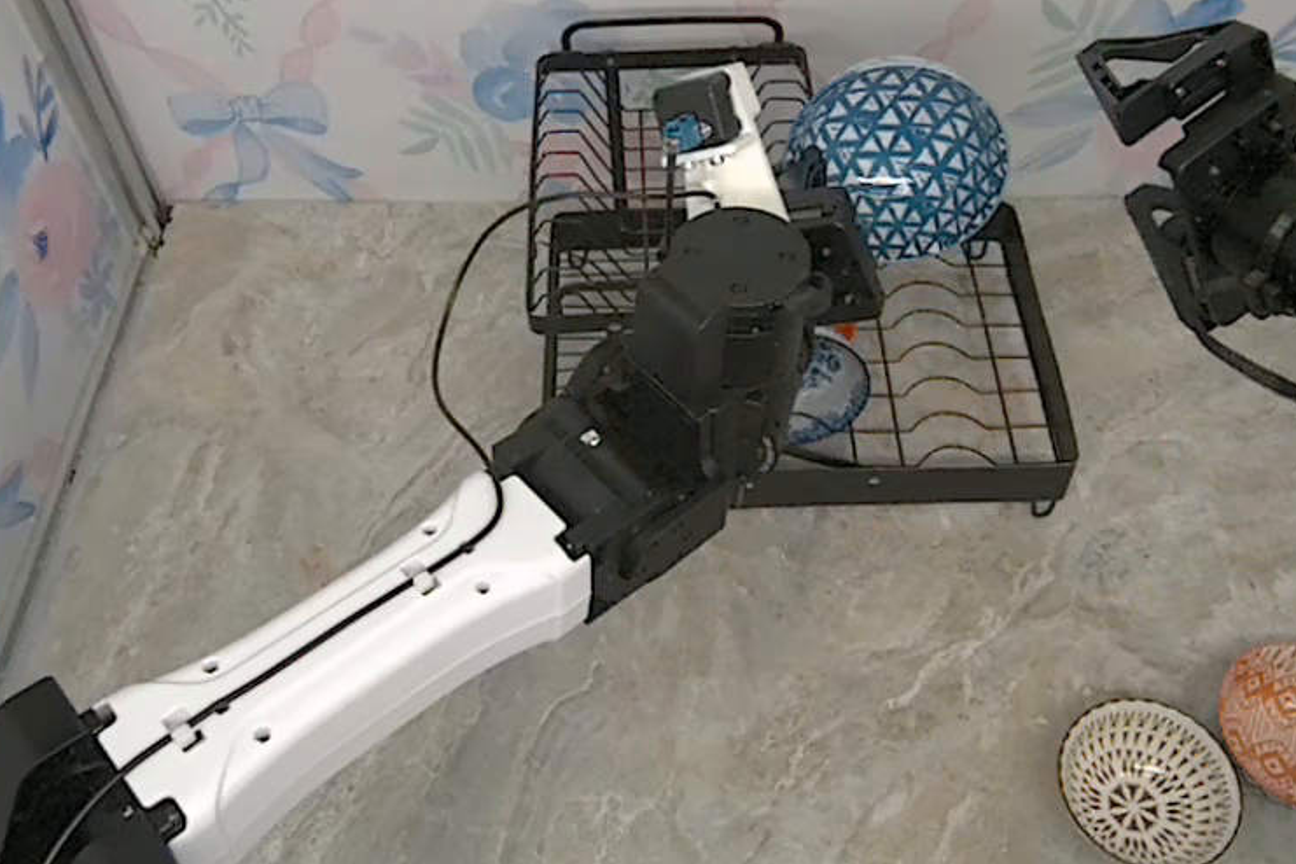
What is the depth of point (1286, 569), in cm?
99.3
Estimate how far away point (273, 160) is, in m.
1.221
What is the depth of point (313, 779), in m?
0.466
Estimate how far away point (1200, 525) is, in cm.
101.7
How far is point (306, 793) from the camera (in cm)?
47.1
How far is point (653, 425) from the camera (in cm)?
56.1
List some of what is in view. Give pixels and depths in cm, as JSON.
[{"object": "blue floral ceramic bowl", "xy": [831, 389], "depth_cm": 105.2}, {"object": "black wire dish rack", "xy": [966, 399], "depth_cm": 108.6}, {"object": "white brown lattice bowl", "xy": [1142, 782], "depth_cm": 87.5}]
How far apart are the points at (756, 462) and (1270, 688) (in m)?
0.528
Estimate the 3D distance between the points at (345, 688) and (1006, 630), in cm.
61.9
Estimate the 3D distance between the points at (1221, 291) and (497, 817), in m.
0.583
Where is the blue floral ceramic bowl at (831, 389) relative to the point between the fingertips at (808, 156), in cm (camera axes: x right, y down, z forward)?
4.8, 13.8, 34.2
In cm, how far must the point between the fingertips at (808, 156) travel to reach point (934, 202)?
7.4
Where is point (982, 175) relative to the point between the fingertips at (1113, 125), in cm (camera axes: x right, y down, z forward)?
-5.0, 1.7, 6.0
